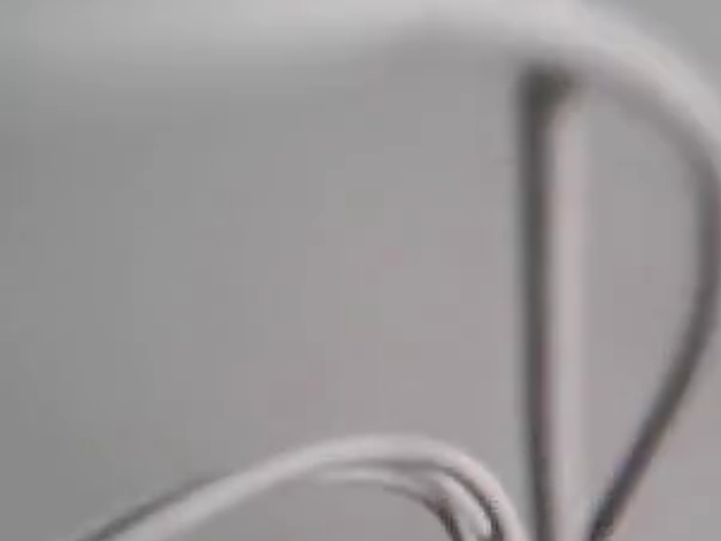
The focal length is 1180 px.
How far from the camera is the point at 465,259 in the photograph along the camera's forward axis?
559 mm

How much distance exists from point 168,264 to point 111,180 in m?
0.058

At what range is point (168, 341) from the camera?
2.248 ft

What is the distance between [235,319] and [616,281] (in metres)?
0.227

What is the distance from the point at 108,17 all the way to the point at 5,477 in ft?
1.040

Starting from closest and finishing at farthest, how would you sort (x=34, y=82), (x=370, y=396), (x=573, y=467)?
(x=573, y=467) < (x=370, y=396) < (x=34, y=82)

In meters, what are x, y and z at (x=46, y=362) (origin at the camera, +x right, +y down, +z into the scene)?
(-0.190, 0.057, 0.750)

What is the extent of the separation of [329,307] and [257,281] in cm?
4.7

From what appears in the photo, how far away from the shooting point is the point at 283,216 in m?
0.618

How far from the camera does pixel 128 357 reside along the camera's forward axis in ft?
2.321

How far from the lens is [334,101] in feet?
1.921

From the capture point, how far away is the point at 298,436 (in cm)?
64.4

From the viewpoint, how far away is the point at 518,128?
531 millimetres

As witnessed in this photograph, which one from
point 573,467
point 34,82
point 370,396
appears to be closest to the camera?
point 573,467

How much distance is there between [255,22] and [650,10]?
209 millimetres

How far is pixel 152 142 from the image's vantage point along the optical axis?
0.661 metres

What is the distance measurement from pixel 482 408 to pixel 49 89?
31.3 cm

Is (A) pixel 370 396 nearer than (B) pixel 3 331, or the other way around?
(A) pixel 370 396

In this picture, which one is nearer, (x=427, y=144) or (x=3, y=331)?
(x=427, y=144)

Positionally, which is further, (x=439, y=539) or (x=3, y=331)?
(x=3, y=331)

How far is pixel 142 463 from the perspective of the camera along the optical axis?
720mm

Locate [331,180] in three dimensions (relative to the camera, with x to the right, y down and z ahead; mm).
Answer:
(-14, -45, 596)

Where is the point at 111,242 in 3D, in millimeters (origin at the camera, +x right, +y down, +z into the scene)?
(-140, -15, 695)
